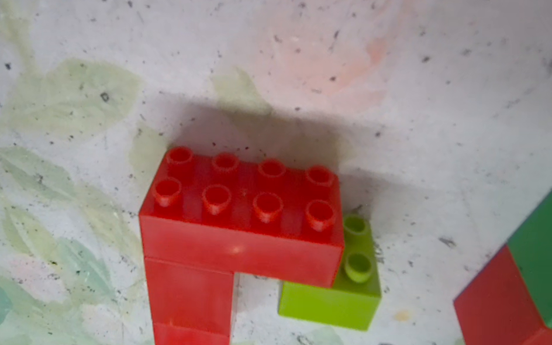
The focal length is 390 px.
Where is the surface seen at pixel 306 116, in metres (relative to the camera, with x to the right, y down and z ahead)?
(0.009, -0.018, 0.131)

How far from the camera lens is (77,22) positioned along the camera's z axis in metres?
0.115

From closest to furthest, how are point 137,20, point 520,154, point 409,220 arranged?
point 137,20
point 520,154
point 409,220

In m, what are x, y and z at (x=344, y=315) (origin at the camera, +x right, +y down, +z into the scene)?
(0.022, 0.044, 0.140)

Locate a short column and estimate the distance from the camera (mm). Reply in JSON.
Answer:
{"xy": [191, 312], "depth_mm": 150}

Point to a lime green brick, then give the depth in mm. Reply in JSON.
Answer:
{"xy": [334, 302], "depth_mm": 136}

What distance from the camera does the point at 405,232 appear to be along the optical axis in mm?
161

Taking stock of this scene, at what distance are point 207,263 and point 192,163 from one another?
0.104ft

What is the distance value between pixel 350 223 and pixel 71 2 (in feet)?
0.392

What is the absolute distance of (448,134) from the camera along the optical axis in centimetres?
13.3

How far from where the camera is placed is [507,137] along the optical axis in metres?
0.132

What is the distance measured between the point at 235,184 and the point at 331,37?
0.178 feet

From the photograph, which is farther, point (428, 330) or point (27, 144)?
point (428, 330)

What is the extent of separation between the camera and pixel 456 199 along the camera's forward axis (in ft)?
0.488

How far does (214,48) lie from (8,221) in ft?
0.456

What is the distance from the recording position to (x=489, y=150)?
13.5 centimetres

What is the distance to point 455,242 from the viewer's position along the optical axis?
163 millimetres

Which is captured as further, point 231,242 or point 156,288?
point 156,288

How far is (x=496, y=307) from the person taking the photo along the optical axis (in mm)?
158
